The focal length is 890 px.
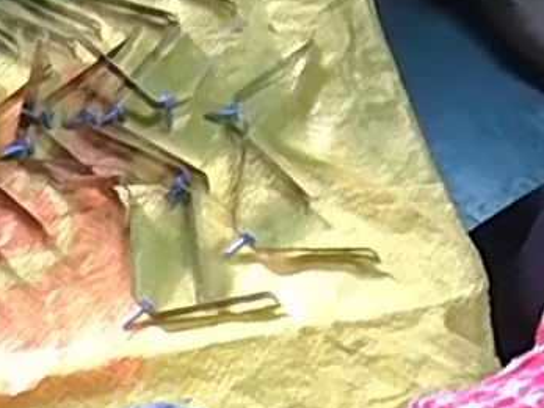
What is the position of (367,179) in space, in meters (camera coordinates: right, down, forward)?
(0.039, -0.010, 0.370)

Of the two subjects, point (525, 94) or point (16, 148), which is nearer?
point (16, 148)

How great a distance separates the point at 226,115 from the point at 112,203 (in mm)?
61

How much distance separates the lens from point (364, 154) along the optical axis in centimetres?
37.6

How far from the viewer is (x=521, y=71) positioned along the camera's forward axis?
900 mm

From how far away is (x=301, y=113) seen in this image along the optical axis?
38.5 centimetres

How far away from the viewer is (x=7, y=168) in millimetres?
364

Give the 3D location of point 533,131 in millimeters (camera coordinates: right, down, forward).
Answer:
(252, -71, 891)

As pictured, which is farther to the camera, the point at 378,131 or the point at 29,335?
the point at 378,131

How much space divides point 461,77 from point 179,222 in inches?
22.72

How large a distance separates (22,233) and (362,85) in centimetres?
15.8

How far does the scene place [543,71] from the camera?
887mm

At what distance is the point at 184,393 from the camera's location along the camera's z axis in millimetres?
317

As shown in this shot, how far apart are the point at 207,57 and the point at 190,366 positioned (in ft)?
0.464

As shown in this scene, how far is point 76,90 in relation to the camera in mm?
379

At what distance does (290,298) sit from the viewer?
0.339m

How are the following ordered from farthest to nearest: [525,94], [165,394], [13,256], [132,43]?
[525,94]
[132,43]
[13,256]
[165,394]

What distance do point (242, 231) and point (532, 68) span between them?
607 millimetres

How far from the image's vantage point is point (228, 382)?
320 mm

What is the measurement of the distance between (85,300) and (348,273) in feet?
0.340

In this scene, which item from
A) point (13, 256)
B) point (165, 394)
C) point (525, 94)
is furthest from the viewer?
point (525, 94)

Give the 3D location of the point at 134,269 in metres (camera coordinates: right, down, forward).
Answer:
(-0.055, 0.026, 0.354)

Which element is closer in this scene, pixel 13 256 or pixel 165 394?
pixel 165 394
